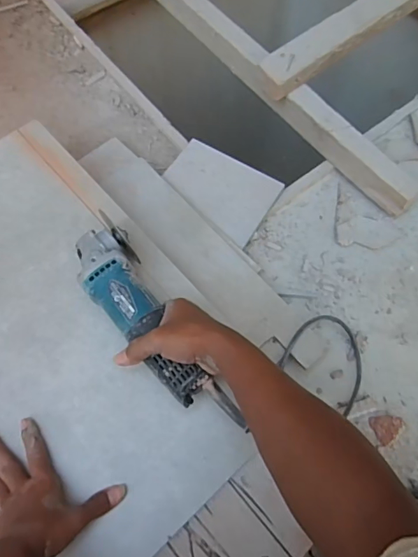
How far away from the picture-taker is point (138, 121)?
2.699 feet

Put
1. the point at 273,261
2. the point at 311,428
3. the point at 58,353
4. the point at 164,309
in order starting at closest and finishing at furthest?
1. the point at 311,428
2. the point at 164,309
3. the point at 58,353
4. the point at 273,261

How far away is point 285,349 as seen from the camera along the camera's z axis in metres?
0.611

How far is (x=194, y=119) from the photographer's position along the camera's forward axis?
5.091 ft

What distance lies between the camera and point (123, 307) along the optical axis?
1.719 feet

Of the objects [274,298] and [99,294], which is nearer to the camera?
[99,294]

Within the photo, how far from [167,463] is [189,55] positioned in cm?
128.7

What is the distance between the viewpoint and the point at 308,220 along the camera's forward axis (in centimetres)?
73.3

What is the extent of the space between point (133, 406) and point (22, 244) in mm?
276

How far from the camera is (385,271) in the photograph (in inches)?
27.14

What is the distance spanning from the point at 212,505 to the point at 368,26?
2.539ft

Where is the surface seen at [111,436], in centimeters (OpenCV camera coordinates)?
(-11.5, 18.6, 54.5)

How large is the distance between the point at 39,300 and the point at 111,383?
15.0cm

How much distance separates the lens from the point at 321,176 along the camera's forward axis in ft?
2.478

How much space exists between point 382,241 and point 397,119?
9.86 inches

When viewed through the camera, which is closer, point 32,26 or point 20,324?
point 20,324

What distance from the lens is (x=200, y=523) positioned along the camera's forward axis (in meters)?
0.512

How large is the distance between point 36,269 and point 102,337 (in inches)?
5.32

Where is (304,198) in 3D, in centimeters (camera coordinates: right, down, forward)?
(16.2, -13.5, 74.7)

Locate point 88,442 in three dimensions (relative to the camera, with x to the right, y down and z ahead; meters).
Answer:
(-0.141, 0.191, 0.542)

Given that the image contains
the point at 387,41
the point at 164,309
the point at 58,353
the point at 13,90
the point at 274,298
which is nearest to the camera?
the point at 164,309

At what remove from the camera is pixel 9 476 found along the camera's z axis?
515mm

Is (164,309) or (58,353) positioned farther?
(58,353)
